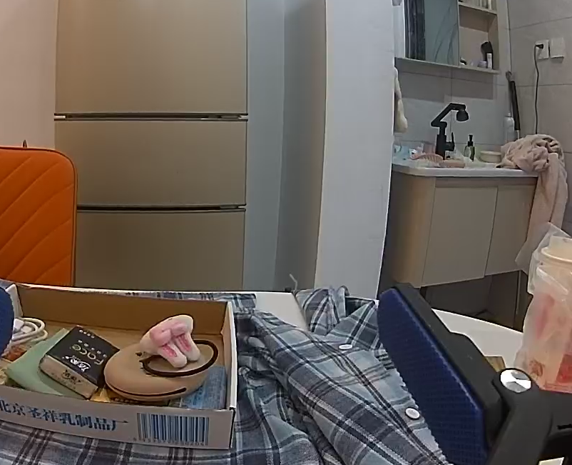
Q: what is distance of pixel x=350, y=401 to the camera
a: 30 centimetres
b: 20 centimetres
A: a
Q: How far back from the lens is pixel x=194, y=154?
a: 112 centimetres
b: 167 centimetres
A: a
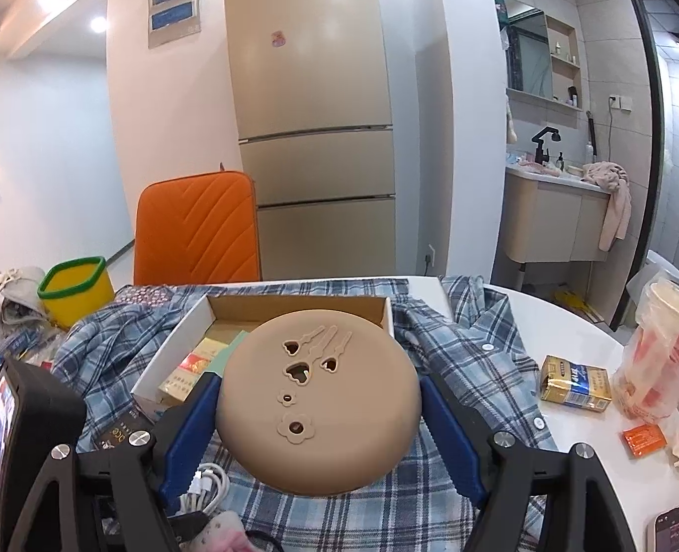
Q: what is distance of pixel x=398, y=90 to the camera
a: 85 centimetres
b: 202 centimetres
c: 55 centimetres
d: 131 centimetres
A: d
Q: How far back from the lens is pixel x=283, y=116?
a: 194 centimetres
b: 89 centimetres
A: b
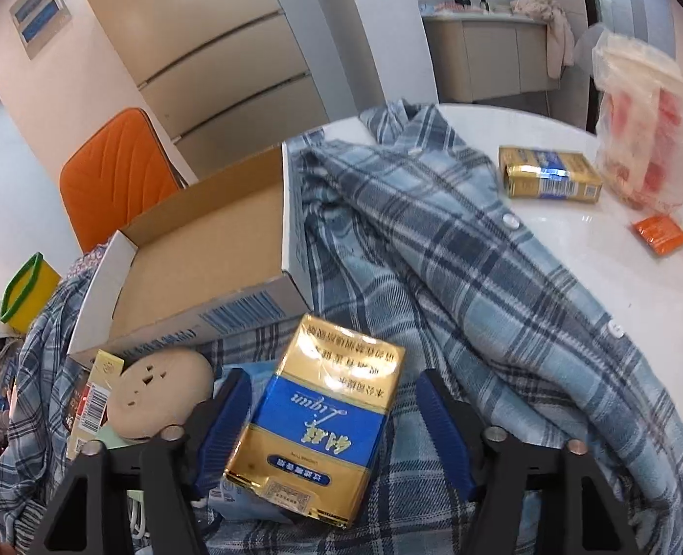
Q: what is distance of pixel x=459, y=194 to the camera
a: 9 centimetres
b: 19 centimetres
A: b
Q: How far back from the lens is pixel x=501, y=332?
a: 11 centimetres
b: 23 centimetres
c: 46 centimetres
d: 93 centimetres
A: a
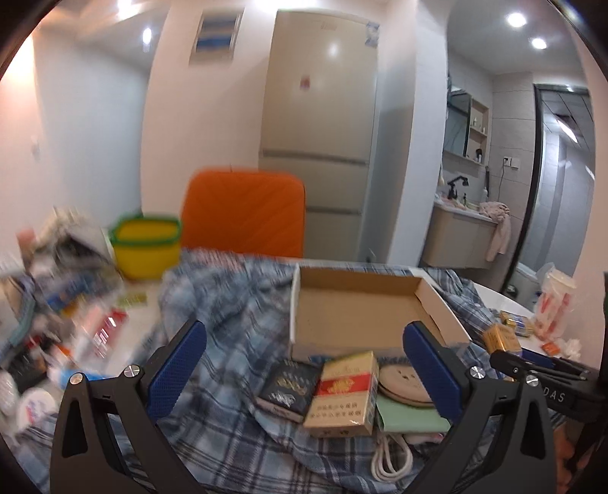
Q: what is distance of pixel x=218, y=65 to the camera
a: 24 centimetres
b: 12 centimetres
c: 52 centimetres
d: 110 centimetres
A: d
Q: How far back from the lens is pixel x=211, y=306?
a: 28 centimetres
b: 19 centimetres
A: a
